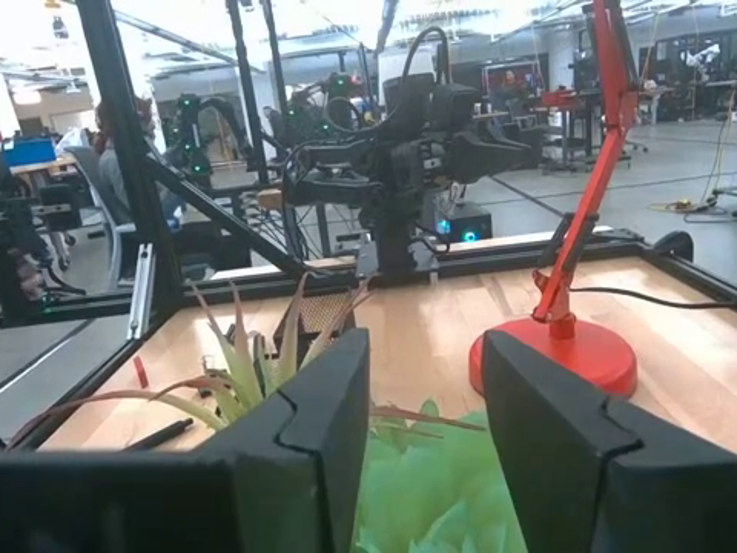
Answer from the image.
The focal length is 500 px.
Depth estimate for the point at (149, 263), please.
750 mm.
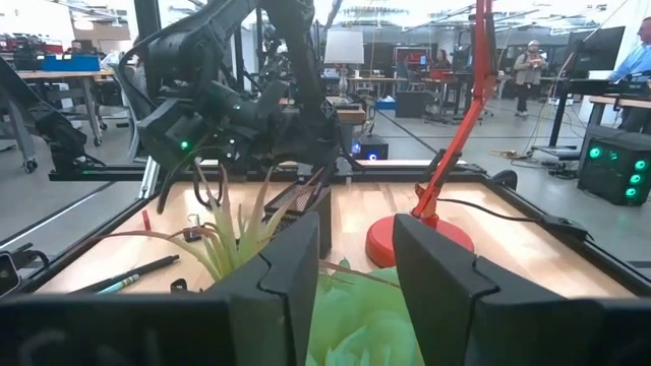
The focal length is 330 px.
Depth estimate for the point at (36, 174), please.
3722 mm.
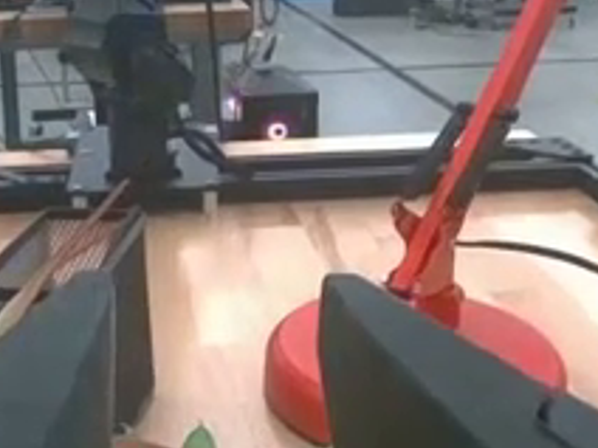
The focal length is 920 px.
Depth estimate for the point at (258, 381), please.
502 mm.
